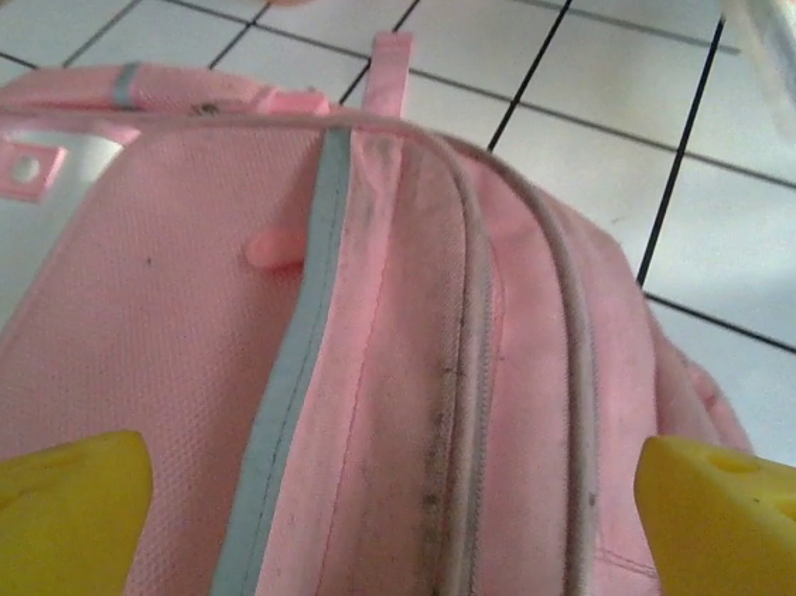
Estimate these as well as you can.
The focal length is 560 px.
Let me know the depth of the pink strap at pixel (390,62). Roughly is fine.
0.37 m.
How far past the fingertips, in the pointing direction, is the backpack at pixel (393,373)? Roughly is fine.
0.04 m.
What left-right shift would put the TCP in line with the grey binding strip at pixel (239,564)? Roughly is fine.
Left by 0.03 m.
